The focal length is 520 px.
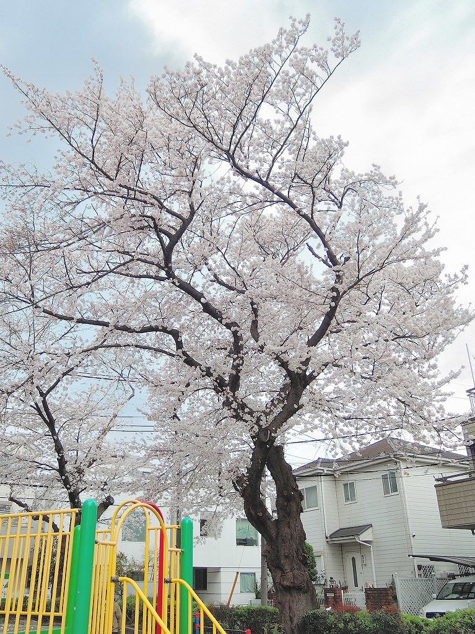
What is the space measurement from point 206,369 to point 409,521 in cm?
1356

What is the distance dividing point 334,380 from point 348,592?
1328 centimetres

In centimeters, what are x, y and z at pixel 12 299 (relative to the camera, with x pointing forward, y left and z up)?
(972, 423, 32)

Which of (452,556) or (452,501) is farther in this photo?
(452,556)

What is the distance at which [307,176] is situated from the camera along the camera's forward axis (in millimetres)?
8578

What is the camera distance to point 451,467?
69.4 ft

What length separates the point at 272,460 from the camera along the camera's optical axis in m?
10.2

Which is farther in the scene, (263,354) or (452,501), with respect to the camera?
(452,501)

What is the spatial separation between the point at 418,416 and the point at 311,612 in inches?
164

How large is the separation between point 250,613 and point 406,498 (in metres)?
8.17

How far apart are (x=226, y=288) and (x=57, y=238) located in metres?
3.37

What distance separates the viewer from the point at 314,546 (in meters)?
23.1

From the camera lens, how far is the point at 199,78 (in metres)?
8.14

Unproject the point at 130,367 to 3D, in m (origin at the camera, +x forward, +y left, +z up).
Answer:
(12.13, 2.52, -1.19)

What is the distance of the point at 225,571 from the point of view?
942 inches

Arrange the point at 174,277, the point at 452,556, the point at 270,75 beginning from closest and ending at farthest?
1. the point at 270,75
2. the point at 174,277
3. the point at 452,556

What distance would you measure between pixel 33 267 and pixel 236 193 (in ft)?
12.7

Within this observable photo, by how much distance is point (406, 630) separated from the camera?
8.30 m

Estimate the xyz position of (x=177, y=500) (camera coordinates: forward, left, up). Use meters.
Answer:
(12.46, 1.45, -4.43)

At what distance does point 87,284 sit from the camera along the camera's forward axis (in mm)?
9305

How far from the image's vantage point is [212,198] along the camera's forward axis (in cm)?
935

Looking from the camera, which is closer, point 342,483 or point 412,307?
point 412,307

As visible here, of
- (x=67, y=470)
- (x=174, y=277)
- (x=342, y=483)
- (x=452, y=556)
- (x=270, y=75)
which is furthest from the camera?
(x=342, y=483)
